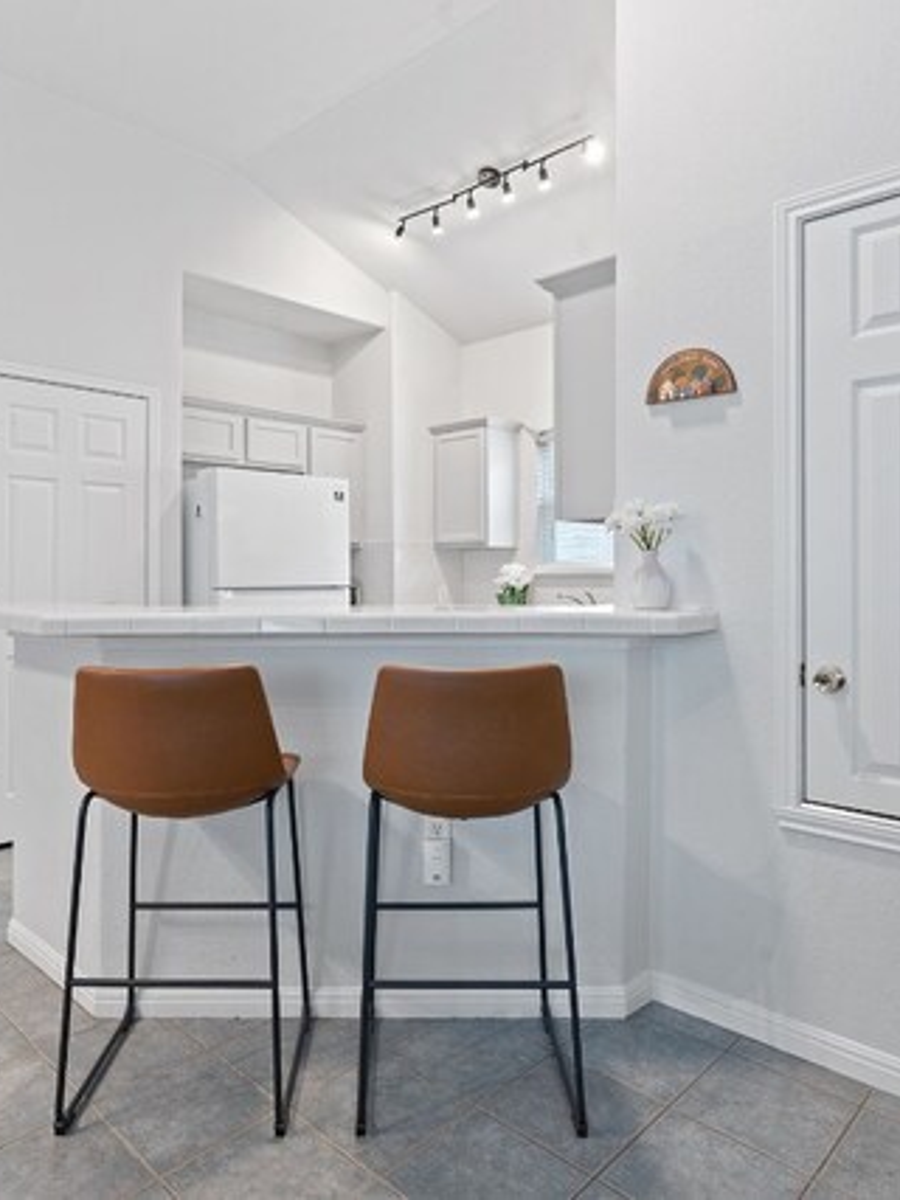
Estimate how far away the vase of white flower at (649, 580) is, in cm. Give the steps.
Edge pixels: (651, 551), (651, 610)
Real size ≈ 15.8 cm
Apparent size = 610 − 551 = 59 px
Focal length ≈ 860 px
Depth = focal length × real size ÷ apparent size = 860 × 15.8 ÷ 59 = 230.3 cm
